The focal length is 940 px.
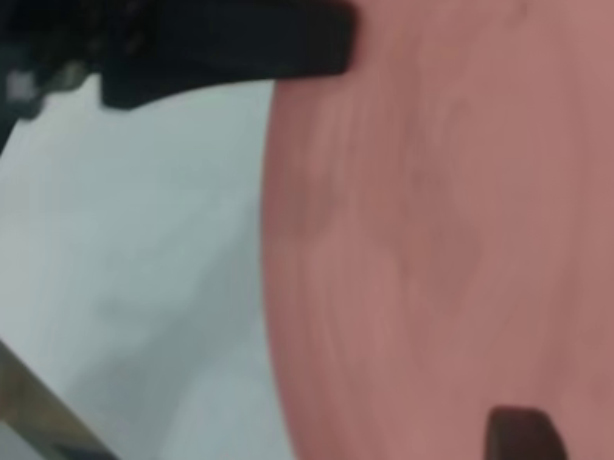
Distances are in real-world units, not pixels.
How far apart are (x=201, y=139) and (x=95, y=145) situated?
0.137 meters

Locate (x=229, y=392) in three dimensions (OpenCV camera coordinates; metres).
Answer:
(-0.043, 0.091, 0.528)

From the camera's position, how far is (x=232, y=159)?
59.8 cm

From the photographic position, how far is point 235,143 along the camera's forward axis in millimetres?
603

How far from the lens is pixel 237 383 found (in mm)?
526

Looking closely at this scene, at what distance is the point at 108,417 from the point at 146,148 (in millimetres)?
192

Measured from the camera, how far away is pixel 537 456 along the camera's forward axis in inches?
4.22

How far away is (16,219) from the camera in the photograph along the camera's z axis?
787 mm

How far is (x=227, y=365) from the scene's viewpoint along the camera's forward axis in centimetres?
53.6

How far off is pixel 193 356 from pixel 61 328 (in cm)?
16.2

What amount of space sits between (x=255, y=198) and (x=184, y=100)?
0.130 m

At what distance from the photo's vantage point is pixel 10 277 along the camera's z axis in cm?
76.3

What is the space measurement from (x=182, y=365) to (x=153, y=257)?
0.092 m

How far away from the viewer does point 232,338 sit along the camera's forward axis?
0.541m

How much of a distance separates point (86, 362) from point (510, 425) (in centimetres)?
55.8

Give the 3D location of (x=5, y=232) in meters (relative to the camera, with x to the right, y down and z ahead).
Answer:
(-0.251, 0.002, 0.794)

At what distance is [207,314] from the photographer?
564 millimetres

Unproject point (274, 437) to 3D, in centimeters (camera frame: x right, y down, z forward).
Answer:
(-1.7, 10.8, 49.0)
